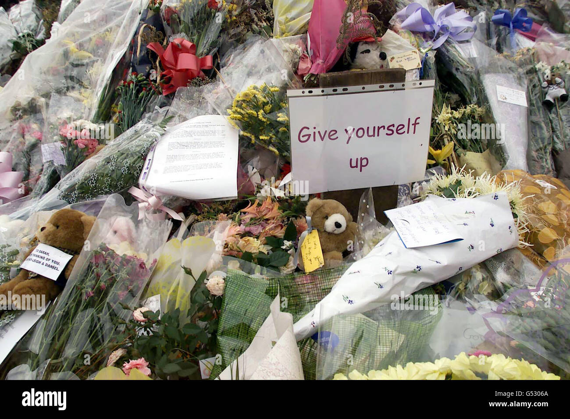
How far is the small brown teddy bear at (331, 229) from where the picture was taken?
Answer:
879 mm
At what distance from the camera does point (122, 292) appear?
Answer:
792 mm
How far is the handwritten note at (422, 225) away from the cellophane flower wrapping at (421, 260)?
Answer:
79 mm
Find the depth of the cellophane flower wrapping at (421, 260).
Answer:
782 mm
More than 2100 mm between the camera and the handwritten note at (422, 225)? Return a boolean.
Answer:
false
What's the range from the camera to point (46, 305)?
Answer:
812 mm
